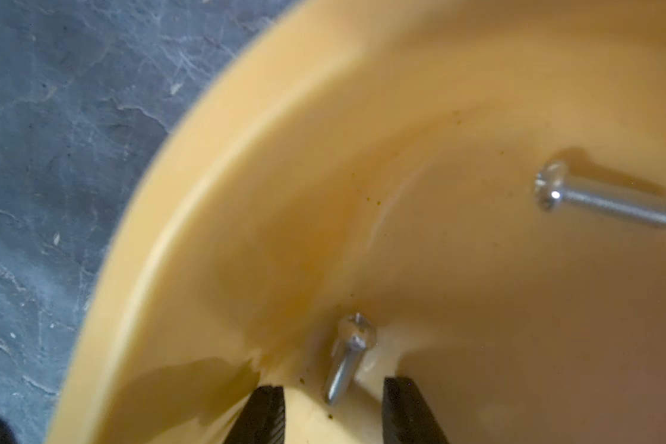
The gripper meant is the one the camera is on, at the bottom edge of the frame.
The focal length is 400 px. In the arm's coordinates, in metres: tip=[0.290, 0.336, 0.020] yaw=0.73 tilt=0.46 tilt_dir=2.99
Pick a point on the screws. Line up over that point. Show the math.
Screws: at (346, 355)
Where the gripper would land: (343, 399)
Gap right in the image ~ 0.001 m
Gap up in the image ~ 0.013 m
Image right, in the arm's axes = (cos(yaw), sin(yaw)) = (cos(0.73), sin(0.73)) = (0.745, 0.667)
Image up, in the arm's axes = (-sin(yaw), cos(yaw)) = (-0.667, 0.745)
Move = gap right * image right + gap up * image up = 0.001 * (0.745, 0.667) + 0.013 * (-0.667, 0.745) = (-0.008, 0.010) m
New position = tip + move = (0.290, 0.336) + (-0.008, 0.010) = (0.282, 0.346) m
Distance to move = sqrt((-0.008)**2 + 0.010**2) = 0.013 m
Lined up before moving (within 0.02 m)? 0.013 < 0.02, so yes
